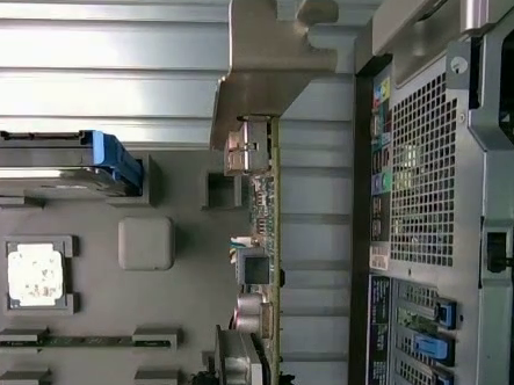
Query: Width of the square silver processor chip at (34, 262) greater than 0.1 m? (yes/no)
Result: no
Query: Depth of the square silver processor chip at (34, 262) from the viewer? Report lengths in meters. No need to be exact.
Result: 0.37
